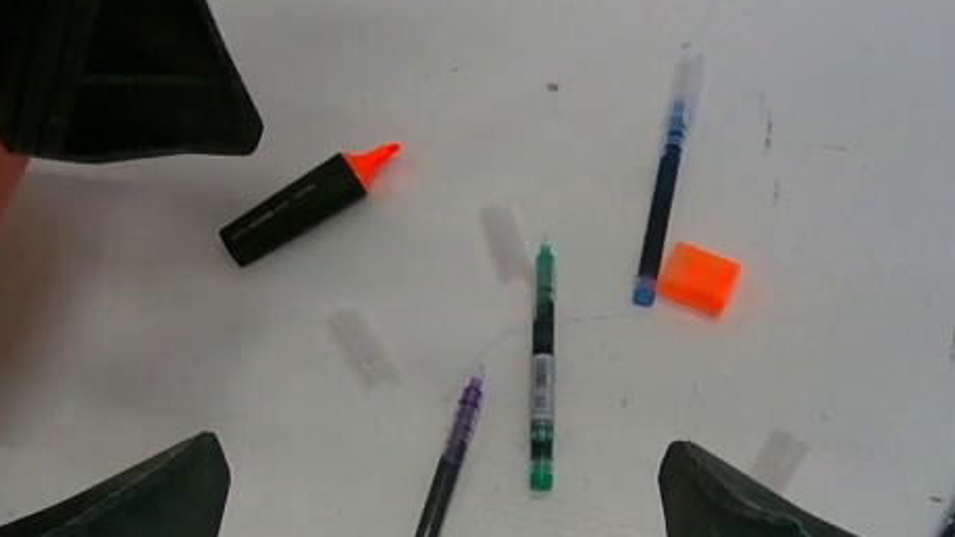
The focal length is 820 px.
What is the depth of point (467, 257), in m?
0.39
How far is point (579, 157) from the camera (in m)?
0.41
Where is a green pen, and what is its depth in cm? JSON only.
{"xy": [544, 369], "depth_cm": 35.4}
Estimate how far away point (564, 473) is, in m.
0.34
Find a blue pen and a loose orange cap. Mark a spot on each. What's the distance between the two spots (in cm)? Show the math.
Blue pen: at (664, 180), depth ≈ 38.8 cm
Loose orange cap: at (698, 277), depth ≈ 36.1 cm
Offset in the image plane ≈ 5.0 cm
Depth offset = 38.8 − 36.1 = 2.7 cm
Distance = √(offset in the image plane² + depth offset²) = √(5.0² + 2.7²) = 5.7 cm
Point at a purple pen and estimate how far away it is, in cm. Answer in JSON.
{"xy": [437, 508], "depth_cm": 33.8}
